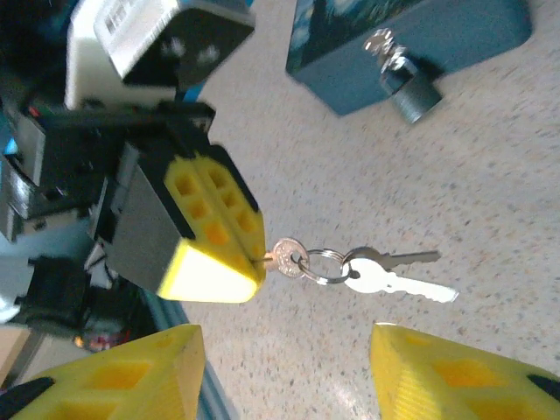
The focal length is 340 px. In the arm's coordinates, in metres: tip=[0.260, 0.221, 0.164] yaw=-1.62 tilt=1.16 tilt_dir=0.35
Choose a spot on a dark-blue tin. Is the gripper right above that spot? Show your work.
Dark-blue tin: at (437, 35)
Where the gripper would land: (467, 379)
Offset right in the image ≈ 0.052 m, after correcting for the viewing angle (in raw pixels, the point is left of the landing spot)
Offset up in the image ≈ 0.212 m
Image right, in the arm's axes = (cos(yaw), sin(yaw)) = (cos(-1.62), sin(-1.62)) = (-0.049, -0.999)
Image up, in the arm's axes = (-sin(yaw), cos(yaw)) = (0.999, -0.049)
Move = offset right × image right + offset up × image up = 0.052 × (-0.049, -0.999) + 0.212 × (0.999, -0.049) = (0.209, -0.062) m
New position = tip + move = (0.260, 0.221) + (0.209, -0.062) = (0.469, 0.159) m
Length of the move = √(0.209² + (-0.062)²) = 0.218 m
Lined up (within 0.02 m)? 0.218 ≥ 0.02, so no
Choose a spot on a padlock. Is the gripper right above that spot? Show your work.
Padlock: at (408, 86)
Where the gripper would land: (467, 379)
Offset right in the image ≈ 0.020 m, after correcting for the viewing angle (in raw pixels, the point is left of the landing spot)
Offset up in the image ≈ 0.199 m
Image right, in the arm's axes = (cos(yaw), sin(yaw)) = (cos(-1.62), sin(-1.62)) = (-0.049, -0.999)
Image up, in the arm's axes = (-sin(yaw), cos(yaw)) = (0.999, -0.049)
Move = offset right × image right + offset up × image up = 0.020 × (-0.049, -0.999) + 0.199 × (0.999, -0.049) = (0.198, -0.030) m
New position = tip + move = (0.260, 0.221) + (0.198, -0.030) = (0.458, 0.191) m
Length of the move = √(0.198² + (-0.030)²) = 0.200 m
Lined up (within 0.02 m)? 0.200 ≥ 0.02, so no
